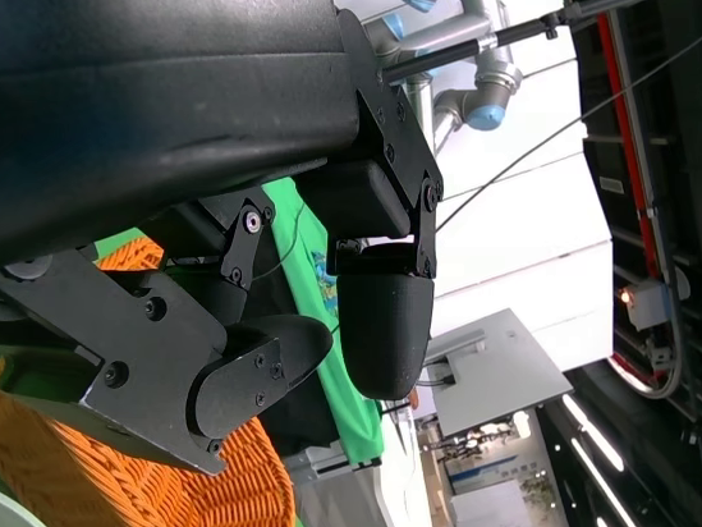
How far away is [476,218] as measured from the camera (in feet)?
6.49

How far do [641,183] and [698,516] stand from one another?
10.223ft

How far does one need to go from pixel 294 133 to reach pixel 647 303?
4390 mm

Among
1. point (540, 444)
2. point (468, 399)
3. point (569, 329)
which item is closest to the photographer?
point (468, 399)

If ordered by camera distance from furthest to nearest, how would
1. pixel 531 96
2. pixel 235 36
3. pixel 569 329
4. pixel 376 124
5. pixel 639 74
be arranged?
pixel 639 74
pixel 569 329
pixel 531 96
pixel 376 124
pixel 235 36

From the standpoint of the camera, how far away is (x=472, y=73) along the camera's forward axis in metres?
1.64

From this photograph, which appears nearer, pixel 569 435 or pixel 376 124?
pixel 376 124

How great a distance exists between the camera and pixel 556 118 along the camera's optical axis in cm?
186.7

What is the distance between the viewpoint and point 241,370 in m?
0.11

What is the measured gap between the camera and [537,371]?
4.358ft

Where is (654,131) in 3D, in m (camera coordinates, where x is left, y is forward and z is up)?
(-2.123, 3.416, 0.928)

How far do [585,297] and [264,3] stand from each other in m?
2.23

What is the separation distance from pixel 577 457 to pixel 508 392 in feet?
13.16

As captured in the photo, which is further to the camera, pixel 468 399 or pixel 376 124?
pixel 468 399

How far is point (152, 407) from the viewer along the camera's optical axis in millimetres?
88

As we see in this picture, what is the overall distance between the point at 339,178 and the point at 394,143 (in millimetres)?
15

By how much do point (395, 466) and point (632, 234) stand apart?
3.58 m

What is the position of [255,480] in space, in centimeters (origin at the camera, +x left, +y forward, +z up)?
(9.1, 47.0, -20.5)

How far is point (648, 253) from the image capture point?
3.81 meters

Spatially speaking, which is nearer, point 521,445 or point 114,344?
point 114,344

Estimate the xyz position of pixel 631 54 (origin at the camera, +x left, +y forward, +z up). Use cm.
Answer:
(-189.9, 332.2, 141.9)

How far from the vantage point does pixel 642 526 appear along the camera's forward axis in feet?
15.47

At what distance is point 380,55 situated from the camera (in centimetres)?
135.8
